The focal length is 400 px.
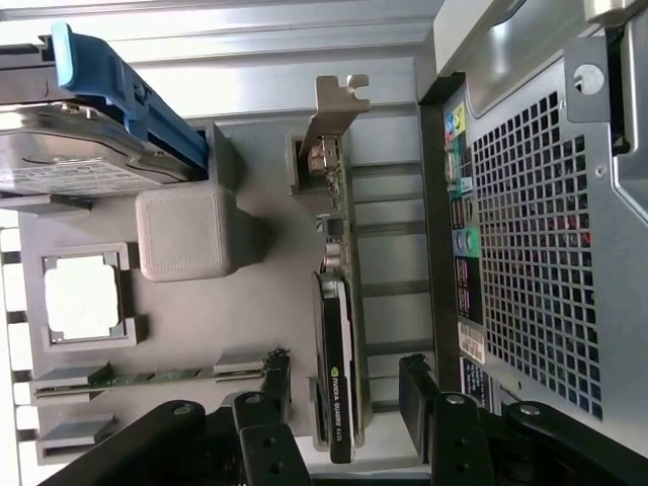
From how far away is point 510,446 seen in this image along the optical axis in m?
0.090

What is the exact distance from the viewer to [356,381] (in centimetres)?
18.7

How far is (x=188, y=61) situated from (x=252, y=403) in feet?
0.785

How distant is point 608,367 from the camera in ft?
0.396

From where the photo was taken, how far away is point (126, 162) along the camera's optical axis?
164mm

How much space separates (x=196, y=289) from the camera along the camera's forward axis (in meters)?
0.259

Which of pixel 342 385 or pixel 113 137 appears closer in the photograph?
pixel 113 137

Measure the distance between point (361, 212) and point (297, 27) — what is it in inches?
5.09

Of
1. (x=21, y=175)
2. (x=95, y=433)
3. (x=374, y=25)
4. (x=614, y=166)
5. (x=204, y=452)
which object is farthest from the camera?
(x=374, y=25)

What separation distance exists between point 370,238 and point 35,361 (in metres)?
0.232

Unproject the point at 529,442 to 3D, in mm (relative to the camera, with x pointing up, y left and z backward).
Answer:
(-44, -47, -89)

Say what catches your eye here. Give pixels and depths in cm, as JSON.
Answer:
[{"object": "gpu", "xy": [339, 343], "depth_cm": 18.5}, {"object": "grey tray", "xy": [203, 324], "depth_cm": 25.9}, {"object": "silver bracket", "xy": [333, 107], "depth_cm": 13.9}]

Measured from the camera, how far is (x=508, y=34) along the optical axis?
0.192 meters

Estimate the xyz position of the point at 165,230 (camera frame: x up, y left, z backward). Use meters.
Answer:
(0.005, 0.047, -0.119)

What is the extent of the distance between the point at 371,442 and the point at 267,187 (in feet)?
0.604

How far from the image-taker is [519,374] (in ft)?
0.579

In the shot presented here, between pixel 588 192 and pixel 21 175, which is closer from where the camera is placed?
pixel 588 192

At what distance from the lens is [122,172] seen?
7.10 inches
